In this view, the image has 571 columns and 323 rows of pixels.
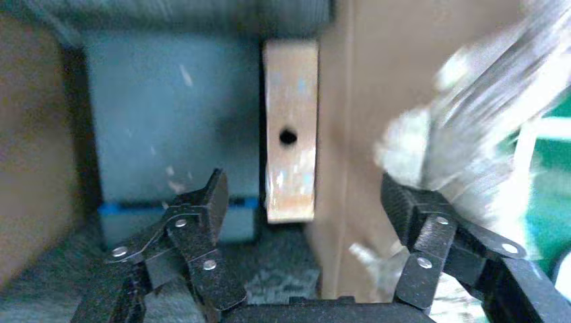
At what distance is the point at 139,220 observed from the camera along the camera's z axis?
0.291 m
